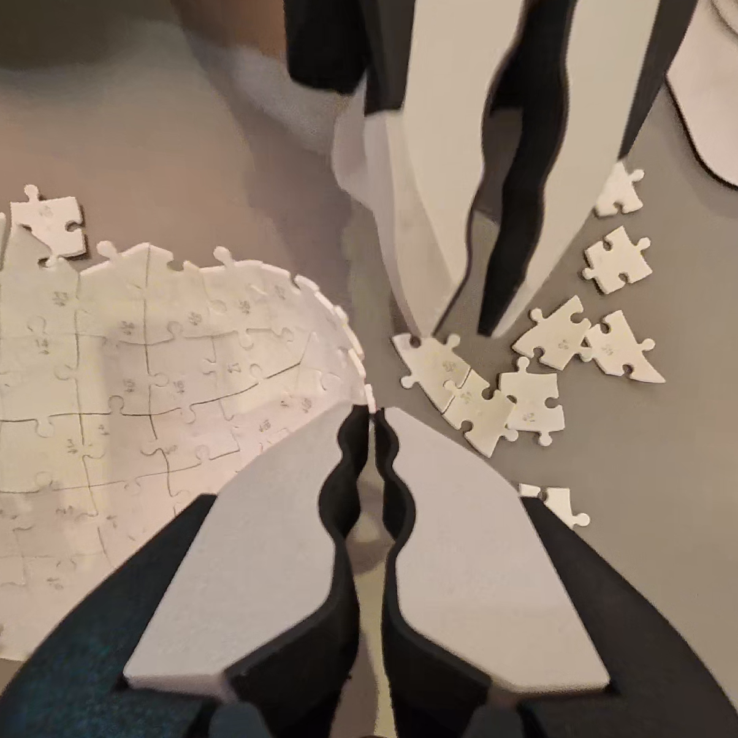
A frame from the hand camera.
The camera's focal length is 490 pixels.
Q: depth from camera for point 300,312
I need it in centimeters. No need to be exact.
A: About 17 centimeters from the camera.
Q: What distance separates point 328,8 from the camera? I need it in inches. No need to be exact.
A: Looks like 5 inches.
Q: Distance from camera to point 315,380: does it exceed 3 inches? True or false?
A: true
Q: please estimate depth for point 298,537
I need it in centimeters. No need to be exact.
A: I'd estimate 8 centimeters.
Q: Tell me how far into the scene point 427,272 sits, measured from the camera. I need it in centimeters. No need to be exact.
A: Point 427,272 sits about 14 centimeters away.
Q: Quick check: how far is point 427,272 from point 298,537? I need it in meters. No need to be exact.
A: About 0.08 meters apart.
